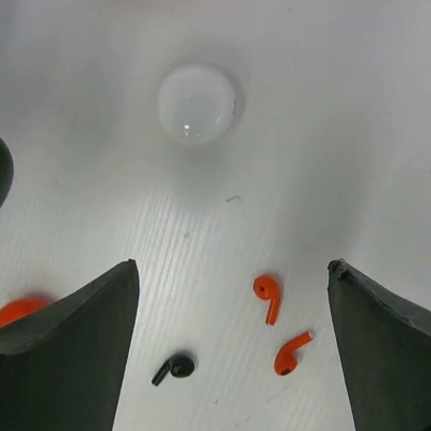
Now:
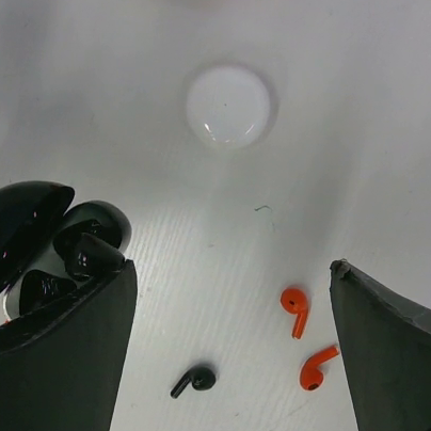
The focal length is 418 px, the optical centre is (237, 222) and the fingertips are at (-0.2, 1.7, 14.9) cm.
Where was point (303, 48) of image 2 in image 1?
[266, 46]
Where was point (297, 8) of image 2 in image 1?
[258, 7]
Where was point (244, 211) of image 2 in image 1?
[216, 202]
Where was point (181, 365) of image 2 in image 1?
[161, 353]
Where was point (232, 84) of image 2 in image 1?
[198, 82]
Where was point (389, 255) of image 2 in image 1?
[358, 241]
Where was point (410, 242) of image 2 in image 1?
[378, 228]
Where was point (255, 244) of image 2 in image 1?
[228, 234]
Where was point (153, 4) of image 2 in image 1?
[122, 9]
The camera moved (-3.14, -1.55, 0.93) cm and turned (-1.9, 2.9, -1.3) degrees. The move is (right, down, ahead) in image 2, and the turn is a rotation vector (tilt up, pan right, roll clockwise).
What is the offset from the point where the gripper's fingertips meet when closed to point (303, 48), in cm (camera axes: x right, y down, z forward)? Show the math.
Match in image 1: (266, 46)
Lens distortion: small
Without the rotation = (266, 46) rotated by (1.9, -2.9, 1.3) degrees = (249, 30)
Shift in x = 249 - 303 = -54 px
Pixels from centre = 249 - 237 = 12 px
Depth = (focal length * move right - pixels from centre * move ahead) / shift = (418 * (-3.14) - 12 * 0.93) / (-54) = (-1312.52 - 11.16) / (-54) = -1323.68 / (-54) = 24.5 cm
Right of the camera = (x - centre x) * depth / focal length = (303 - 237) * 24.5 / 418 = 3.9 cm
Down from the camera = (y - centre y) * depth / focal length = (48 - 222) * 24.5 / 418 = -10.2 cm
Offset = (right, down, depth) - fingertips = (3.9, -10.2, 24.5) - (-0.2, 1.7, 14.9) = (4.1, -11.9, 9.6) cm
If I closed now, would that point be between the fingertips? no
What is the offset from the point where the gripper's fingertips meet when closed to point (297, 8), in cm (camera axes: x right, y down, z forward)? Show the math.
Match in image 1: (258, 7)
Lens distortion: small
Without the rotation = (258, 7) rotated by (1.9, -2.9, 1.3) degrees = (242, -10)
Shift in x = 242 - 297 = -55 px
Pixels from centre = 242 - 237 = 5 px
Depth = (focal length * move right - pixels from centre * move ahead) / shift = (418 * (-3.14) - 5 * 0.93) / (-55) = (-1312.52 - 4.65) / (-55) = -1317.17 / (-55) = 23.9 cm
Right of the camera = (x - centre x) * depth / focal length = (297 - 237) * 23.9 / 418 = 3.4 cm
Down from the camera = (y - centre y) * depth / focal length = (8 - 222) * 23.9 / 418 = -12.2 cm
Offset = (right, down, depth) - fingertips = (3.4, -12.2, 23.9) - (-0.2, 1.7, 14.9) = (3.6, -13.9, 9.0) cm
If I closed now, would that point be between the fingertips? no
